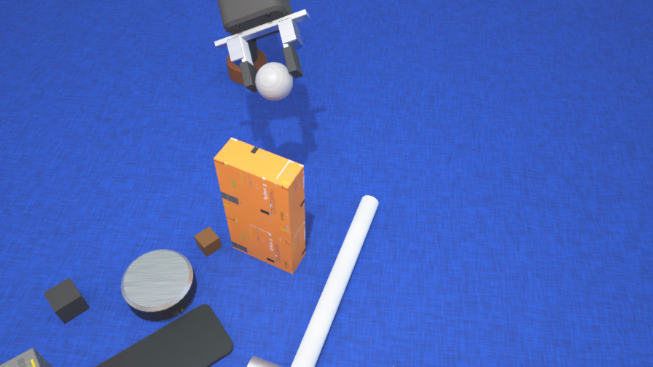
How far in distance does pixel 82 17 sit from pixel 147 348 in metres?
0.713

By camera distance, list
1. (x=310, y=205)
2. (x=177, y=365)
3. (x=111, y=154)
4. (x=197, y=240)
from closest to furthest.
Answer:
(x=177, y=365) → (x=197, y=240) → (x=310, y=205) → (x=111, y=154)

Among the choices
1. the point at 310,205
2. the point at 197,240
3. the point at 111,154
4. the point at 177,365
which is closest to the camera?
the point at 177,365

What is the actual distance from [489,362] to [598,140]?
435 mm

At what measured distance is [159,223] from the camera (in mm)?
731

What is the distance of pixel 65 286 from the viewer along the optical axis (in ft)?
2.075

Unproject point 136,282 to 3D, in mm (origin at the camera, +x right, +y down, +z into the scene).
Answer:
(-226, 119, 634)

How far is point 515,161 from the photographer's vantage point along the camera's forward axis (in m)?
0.817

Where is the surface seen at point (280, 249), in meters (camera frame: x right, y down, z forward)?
(-0.056, 0.081, 0.650)

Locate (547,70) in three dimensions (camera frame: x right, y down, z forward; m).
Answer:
(0.398, -0.204, 0.957)

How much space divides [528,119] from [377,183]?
0.293m

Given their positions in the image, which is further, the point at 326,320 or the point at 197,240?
the point at 197,240

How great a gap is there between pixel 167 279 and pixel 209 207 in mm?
140

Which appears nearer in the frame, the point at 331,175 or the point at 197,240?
the point at 197,240

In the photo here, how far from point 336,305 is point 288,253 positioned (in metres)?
0.085

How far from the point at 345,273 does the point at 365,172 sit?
0.191m

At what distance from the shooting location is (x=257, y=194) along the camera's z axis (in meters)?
0.581

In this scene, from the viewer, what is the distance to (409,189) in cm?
77.7

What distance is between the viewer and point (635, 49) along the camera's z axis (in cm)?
100.2

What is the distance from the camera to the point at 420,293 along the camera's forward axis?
2.204ft

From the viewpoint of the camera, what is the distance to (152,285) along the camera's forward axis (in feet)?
2.076

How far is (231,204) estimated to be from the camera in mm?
626

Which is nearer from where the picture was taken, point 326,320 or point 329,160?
point 326,320
